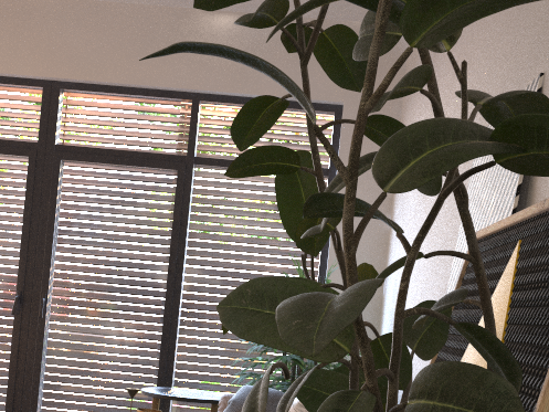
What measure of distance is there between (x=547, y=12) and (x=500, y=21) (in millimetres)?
767

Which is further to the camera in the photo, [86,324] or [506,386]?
[86,324]

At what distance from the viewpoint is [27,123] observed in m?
7.83

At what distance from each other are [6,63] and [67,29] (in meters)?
0.55

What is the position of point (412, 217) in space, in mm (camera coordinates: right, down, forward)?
(825, 71, 5930)

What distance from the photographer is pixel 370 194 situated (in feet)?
24.7

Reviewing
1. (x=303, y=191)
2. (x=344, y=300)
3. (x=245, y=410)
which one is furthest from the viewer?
(x=303, y=191)

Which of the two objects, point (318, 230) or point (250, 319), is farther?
point (318, 230)

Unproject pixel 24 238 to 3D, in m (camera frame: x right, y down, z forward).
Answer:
(-1.96, 0.25, 7.65)

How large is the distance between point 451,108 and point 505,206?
1880mm

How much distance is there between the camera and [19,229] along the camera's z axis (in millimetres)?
7733

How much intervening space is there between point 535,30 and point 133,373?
5.25 meters

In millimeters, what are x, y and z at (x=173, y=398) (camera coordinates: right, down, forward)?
(-692, 1320, 6623)

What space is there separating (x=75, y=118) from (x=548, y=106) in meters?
6.76

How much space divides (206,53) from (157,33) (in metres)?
6.82

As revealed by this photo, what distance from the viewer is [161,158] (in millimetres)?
7699

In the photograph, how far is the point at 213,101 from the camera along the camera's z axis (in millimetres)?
7729

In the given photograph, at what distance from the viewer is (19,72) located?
25.2 ft

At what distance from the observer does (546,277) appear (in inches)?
81.9

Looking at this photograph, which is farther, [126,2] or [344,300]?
[126,2]

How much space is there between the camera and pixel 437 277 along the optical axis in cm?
451

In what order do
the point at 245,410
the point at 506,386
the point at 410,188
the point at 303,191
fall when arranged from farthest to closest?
the point at 303,191 → the point at 245,410 → the point at 410,188 → the point at 506,386

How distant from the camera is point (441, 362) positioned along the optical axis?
106cm
